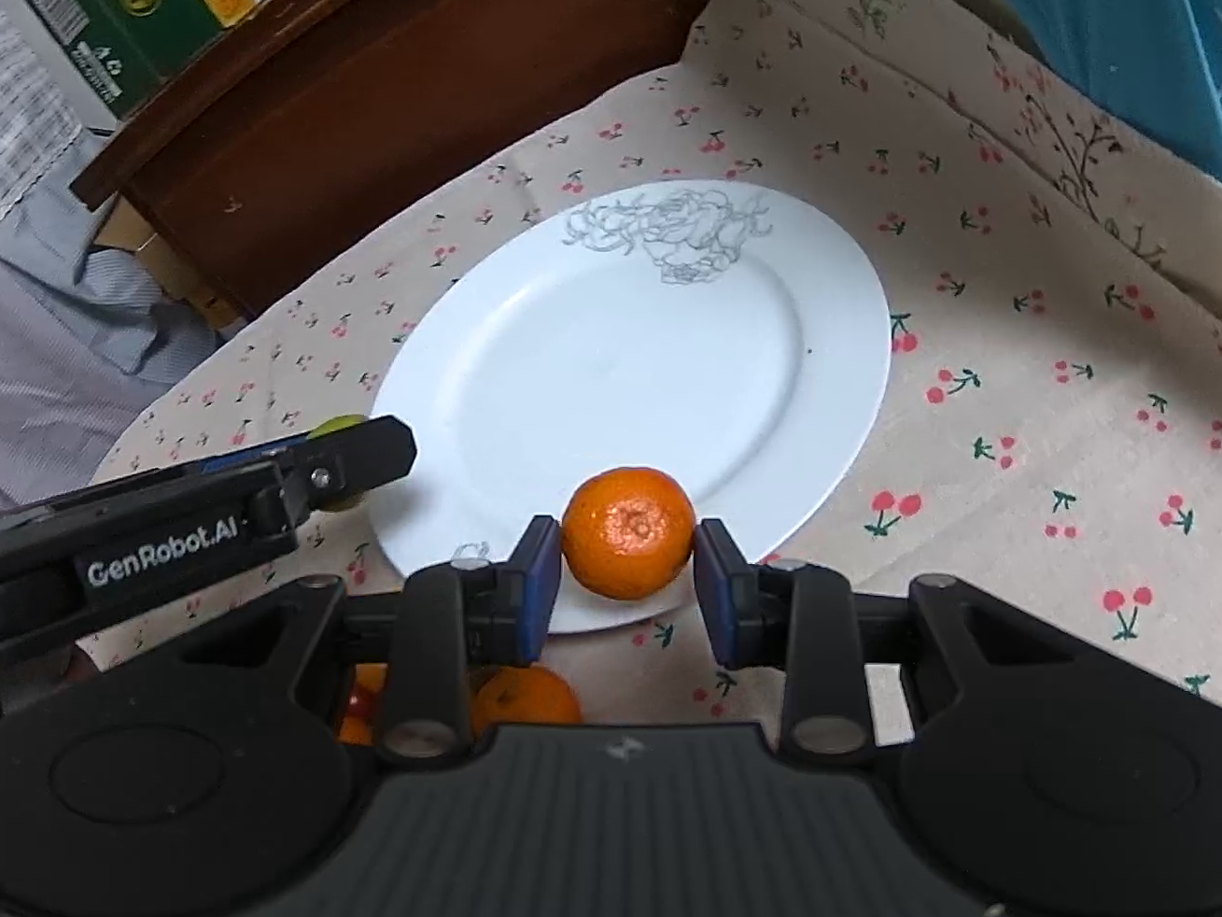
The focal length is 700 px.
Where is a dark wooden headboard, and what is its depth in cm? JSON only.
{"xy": [490, 6], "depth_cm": 35.7}
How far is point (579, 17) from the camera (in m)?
0.37
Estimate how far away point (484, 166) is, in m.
0.40
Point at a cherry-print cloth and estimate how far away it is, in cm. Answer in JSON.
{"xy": [1128, 405], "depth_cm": 16.7}
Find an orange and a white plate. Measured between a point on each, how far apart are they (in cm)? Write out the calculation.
Orange: at (630, 524), depth: about 14.4 cm
White plate: at (692, 330), depth: about 25.8 cm
Difference across the image: about 5.3 cm
Depth difference = 25.8 - 14.4 = 11.4 cm
Total distance = sqrt(difference across the image^2 + depth difference^2) = sqrt(5.3^2 + 11.4^2) = 12.6 cm
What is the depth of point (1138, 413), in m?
0.16
